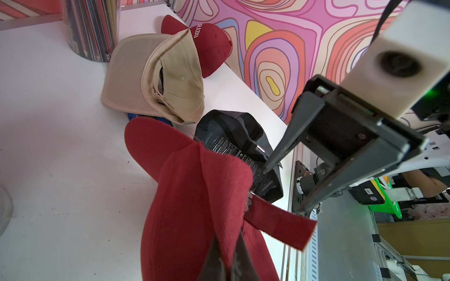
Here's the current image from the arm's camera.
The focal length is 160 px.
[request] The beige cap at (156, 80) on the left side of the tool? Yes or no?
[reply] yes
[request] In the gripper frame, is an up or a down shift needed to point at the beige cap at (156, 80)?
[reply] up
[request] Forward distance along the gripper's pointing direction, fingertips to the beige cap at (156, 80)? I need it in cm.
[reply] 28.8 cm
